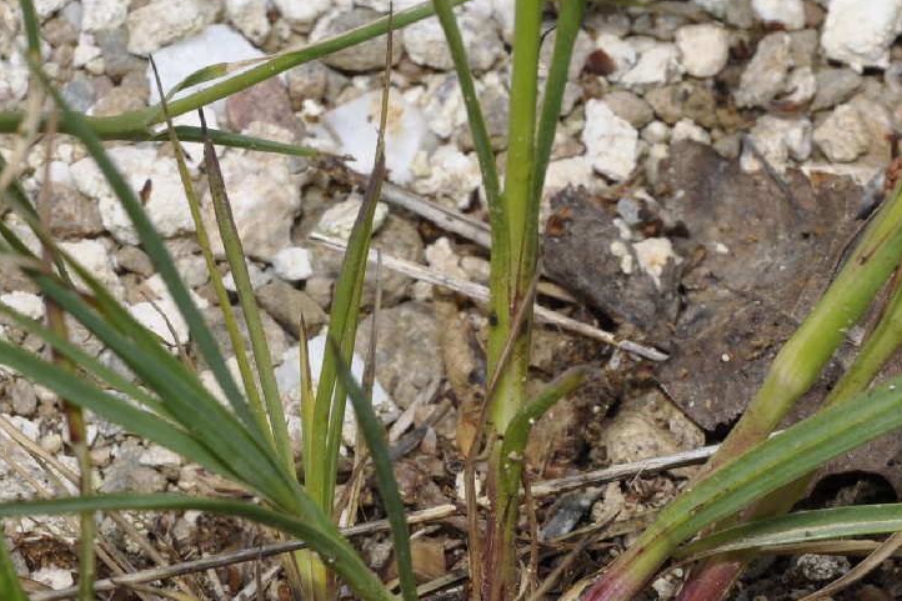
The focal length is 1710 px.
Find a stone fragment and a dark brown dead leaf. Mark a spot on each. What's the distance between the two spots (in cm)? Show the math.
Stone fragment: pixel (138, 176), depth ~ 27.8 cm
Dark brown dead leaf: pixel (742, 273), depth ~ 27.5 cm
Offset in the image plane ~ 9.9 cm
Depth offset = 27.8 - 27.5 = 0.3 cm
Distance = sqrt(offset in the image plane**2 + depth offset**2) = sqrt(9.9**2 + 0.3**2) = 9.9 cm
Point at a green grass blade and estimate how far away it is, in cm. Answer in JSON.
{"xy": [341, 339], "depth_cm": 21.9}
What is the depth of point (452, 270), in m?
0.279
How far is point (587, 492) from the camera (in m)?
0.256
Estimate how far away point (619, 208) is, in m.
0.283
